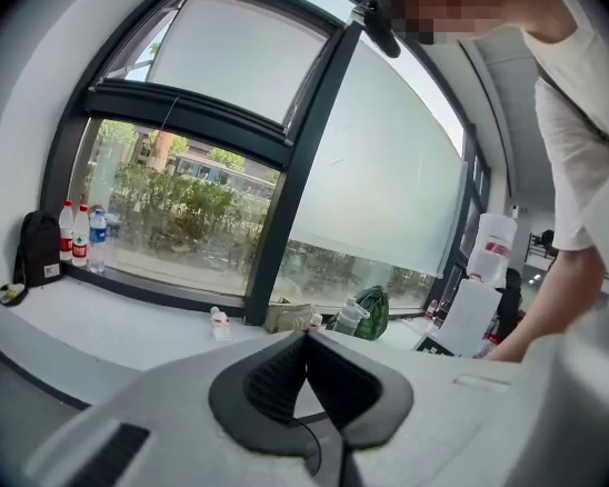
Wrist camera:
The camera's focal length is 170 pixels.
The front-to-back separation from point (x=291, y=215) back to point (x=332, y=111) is 4 inches.
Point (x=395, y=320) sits 43 inches from the camera.
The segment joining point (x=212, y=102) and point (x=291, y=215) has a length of 19 inches.
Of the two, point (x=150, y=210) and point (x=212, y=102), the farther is point (x=150, y=210).
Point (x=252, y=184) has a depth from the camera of 25 inches.
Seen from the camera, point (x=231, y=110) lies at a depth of 18 inches.
